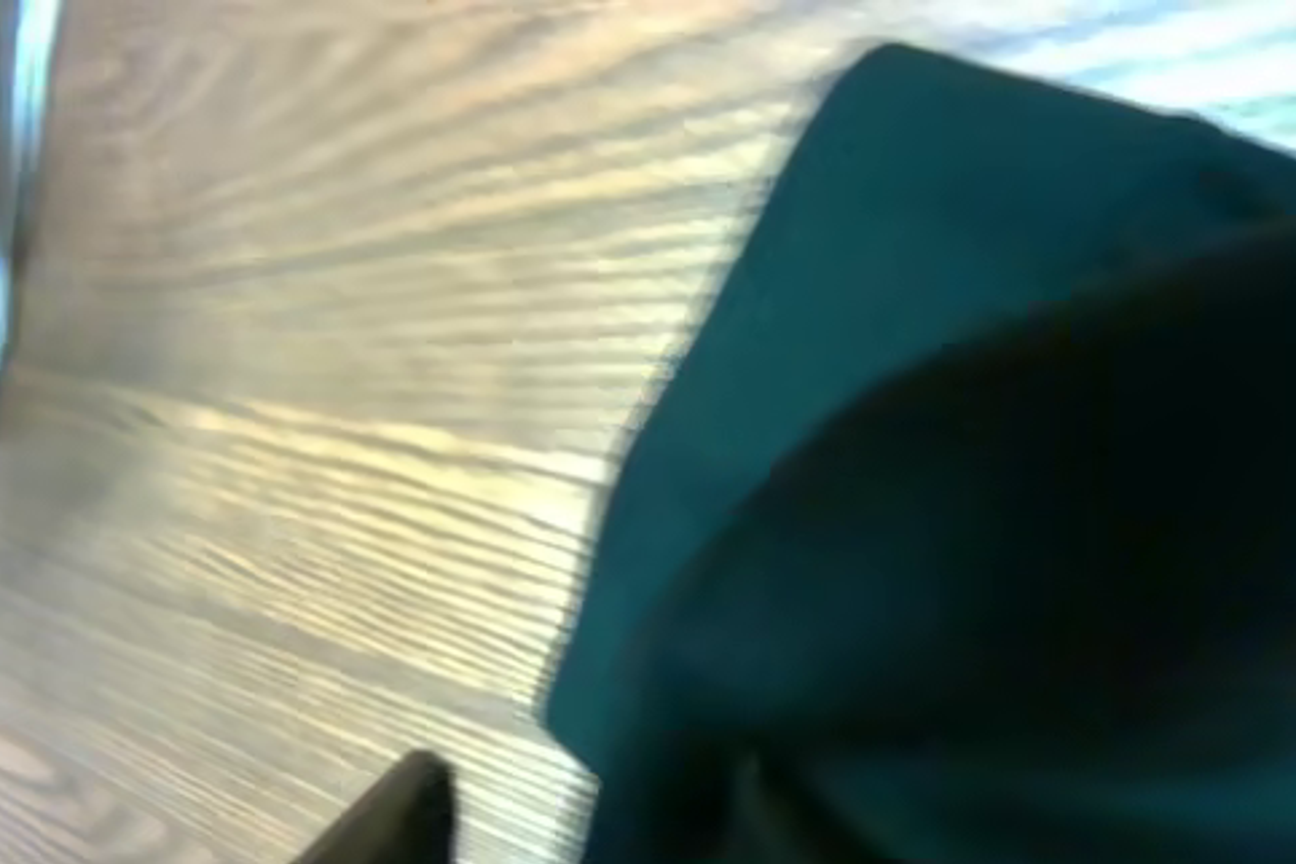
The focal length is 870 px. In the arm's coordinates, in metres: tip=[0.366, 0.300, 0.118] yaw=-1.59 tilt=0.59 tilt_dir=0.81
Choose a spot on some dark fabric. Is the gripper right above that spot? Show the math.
Dark fabric: at (1023, 575)
Spot straight below the gripper: (803, 627)
Error right in the picture ≈ 0.042 m
Error up in the picture ≈ 0.014 m
Picture right, in the arm's axes = (cos(yaw), sin(yaw)) = (cos(-1.59), sin(-1.59)) = (-0.019, -1.000)
Picture up, in the arm's axes = (-sin(yaw), cos(yaw)) = (1.000, -0.019)
Move = error right · picture right + error up · picture up = 0.042 · (-0.019, -1.000) + 0.014 · (1.000, -0.019) = (0.013, -0.042) m
Goal = tip + move = (0.366, 0.300) + (0.013, -0.042) = (0.379, 0.258) m
Length of the move = √(0.013² + (-0.042)²) = 0.044 m
Lined up (within 0.02 m)? 0.044 ≥ 0.02, so no
